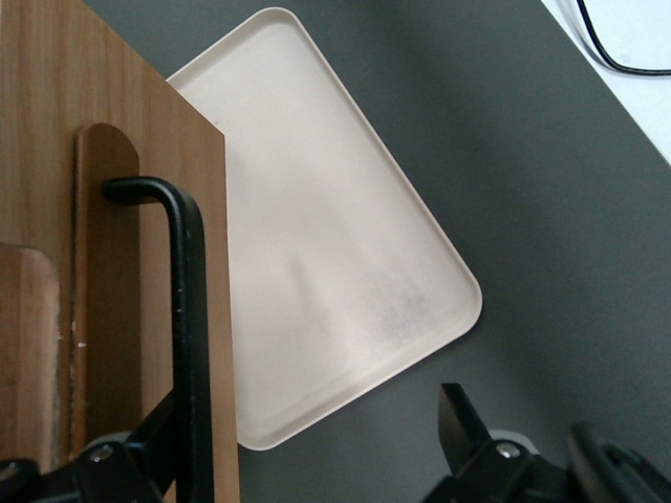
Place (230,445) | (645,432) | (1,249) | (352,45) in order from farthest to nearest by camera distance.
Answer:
(352,45)
(645,432)
(230,445)
(1,249)

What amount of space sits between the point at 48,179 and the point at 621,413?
0.414 meters

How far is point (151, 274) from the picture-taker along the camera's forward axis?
16.6 centimetres

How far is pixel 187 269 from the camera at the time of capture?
0.430 feet

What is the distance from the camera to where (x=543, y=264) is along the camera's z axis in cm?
35.3

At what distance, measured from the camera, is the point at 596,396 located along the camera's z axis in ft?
1.100

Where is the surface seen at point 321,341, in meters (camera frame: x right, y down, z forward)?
(-0.018, 0.085, 0.383)

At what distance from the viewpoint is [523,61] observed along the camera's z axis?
0.373 metres

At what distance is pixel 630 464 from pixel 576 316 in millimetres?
289

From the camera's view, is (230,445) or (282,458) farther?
(282,458)

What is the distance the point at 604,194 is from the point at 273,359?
1.102ft

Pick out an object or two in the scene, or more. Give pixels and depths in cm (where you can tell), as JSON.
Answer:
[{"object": "beige tray", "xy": [326, 241], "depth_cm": 39.2}, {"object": "thin black wire handle", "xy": [189, 315]}]

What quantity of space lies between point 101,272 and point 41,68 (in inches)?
2.77

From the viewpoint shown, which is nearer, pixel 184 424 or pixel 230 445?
pixel 184 424

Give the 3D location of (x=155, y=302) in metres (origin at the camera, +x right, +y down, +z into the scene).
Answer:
(-0.077, 0.021, 0.167)

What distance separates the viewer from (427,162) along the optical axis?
0.381 m

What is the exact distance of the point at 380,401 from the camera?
1.210 feet

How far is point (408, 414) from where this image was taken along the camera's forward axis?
0.363m
